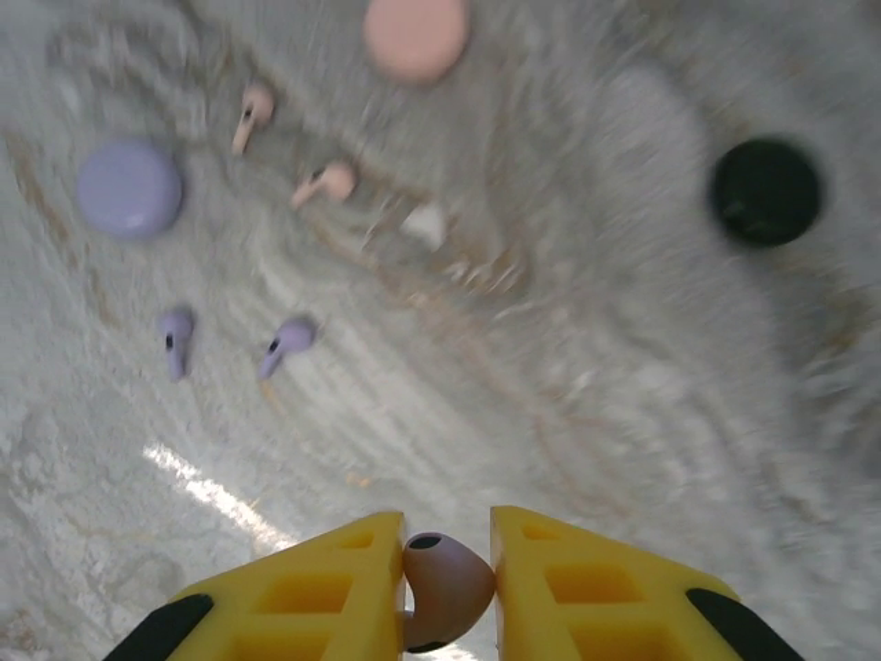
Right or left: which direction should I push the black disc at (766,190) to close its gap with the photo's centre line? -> Left
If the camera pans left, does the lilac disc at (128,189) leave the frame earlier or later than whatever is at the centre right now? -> Later
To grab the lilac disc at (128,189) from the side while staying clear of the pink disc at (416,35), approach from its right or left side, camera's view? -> Left
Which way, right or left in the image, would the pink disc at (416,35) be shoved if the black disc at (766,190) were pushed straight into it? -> Left
